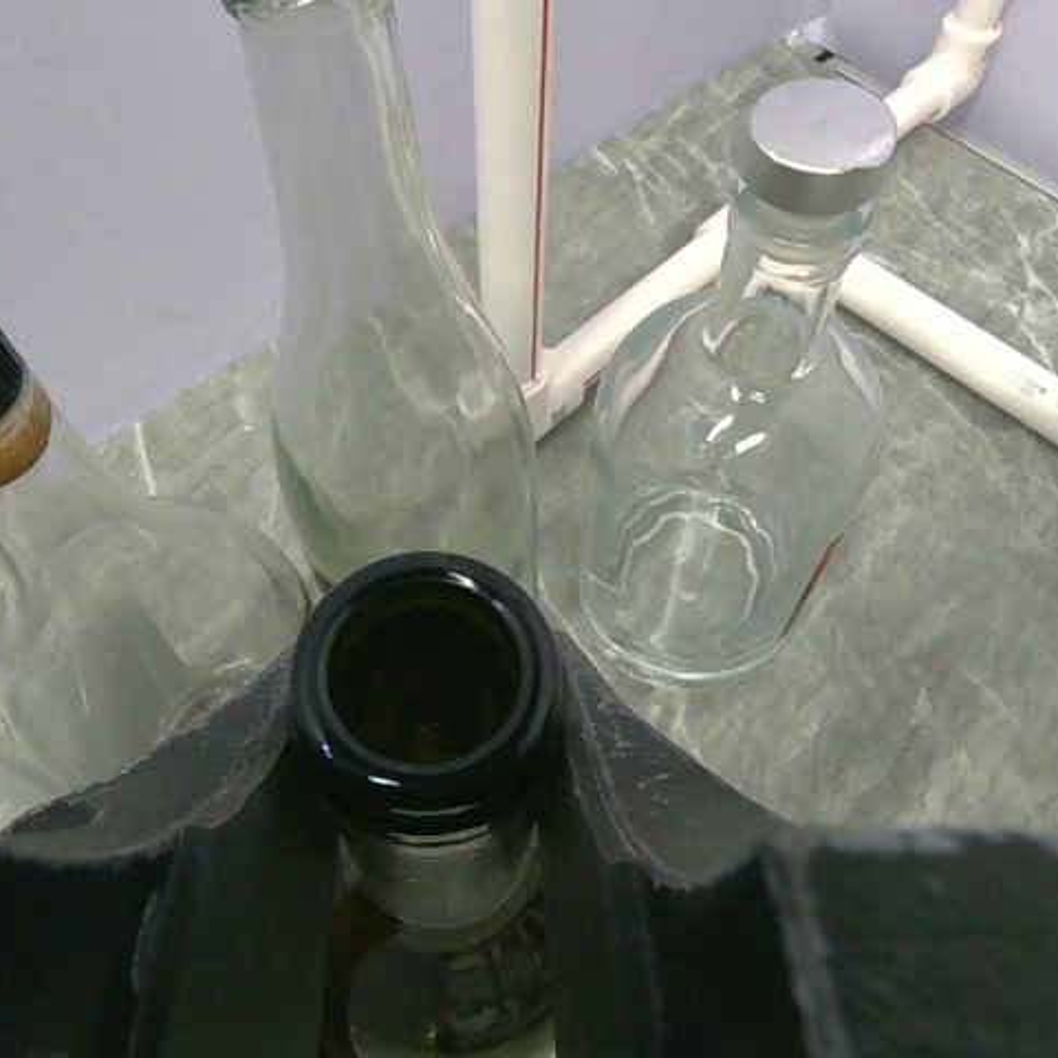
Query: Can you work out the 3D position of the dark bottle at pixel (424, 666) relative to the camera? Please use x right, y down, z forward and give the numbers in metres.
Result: (-0.009, 0.018, 0.129)
